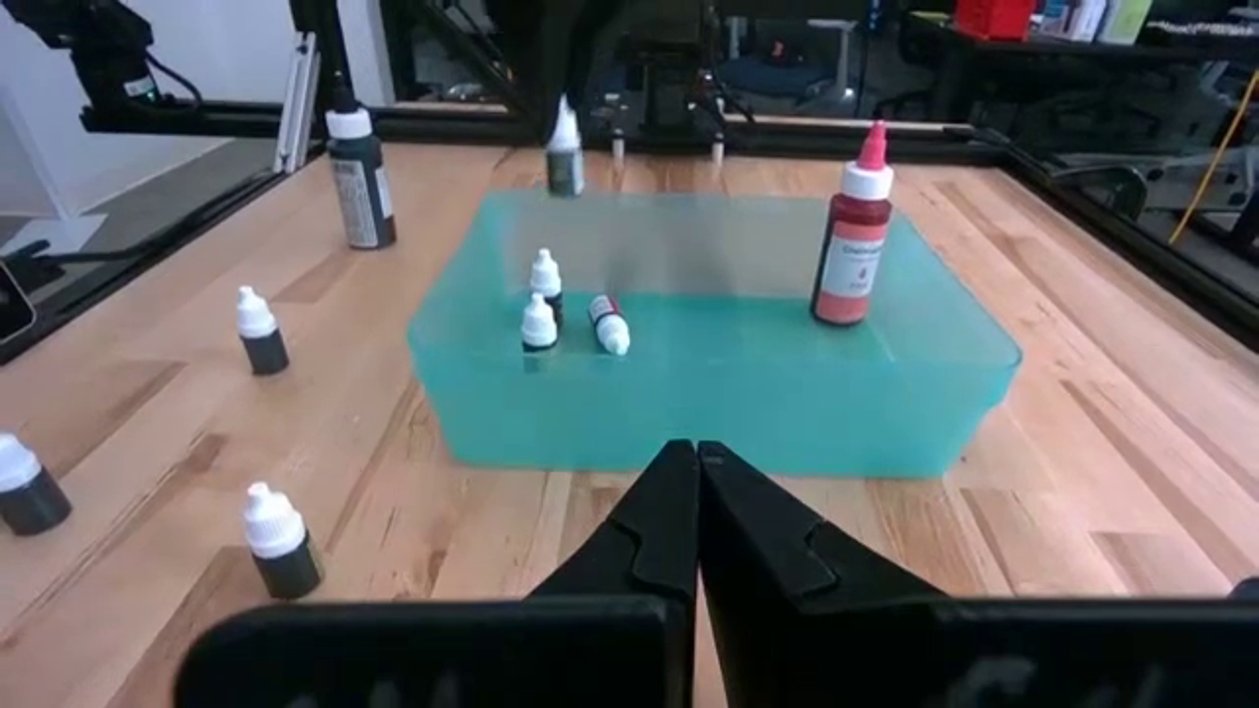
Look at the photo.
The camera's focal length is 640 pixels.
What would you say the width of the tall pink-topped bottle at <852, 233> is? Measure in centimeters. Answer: 3.2 centimeters.
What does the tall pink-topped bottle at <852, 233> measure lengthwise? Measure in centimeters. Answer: 11.9 centimeters.
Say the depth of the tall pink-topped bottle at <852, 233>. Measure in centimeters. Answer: 36.5 centimeters.
